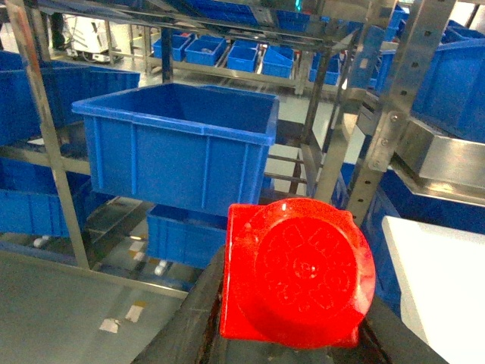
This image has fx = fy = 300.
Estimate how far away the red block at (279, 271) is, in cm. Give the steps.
Physical span ≈ 3.1 cm
Edge pixels: (225, 268), (374, 278)
Apparent span = √((374 − 225)² + (278 − 268)²) = 149 px
Depth = focal length × physical span ÷ apparent span = 300 × 3.1 ÷ 149 = 6.2 cm
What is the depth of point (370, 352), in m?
0.065
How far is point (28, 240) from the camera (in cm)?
119.1
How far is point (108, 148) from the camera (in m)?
0.543
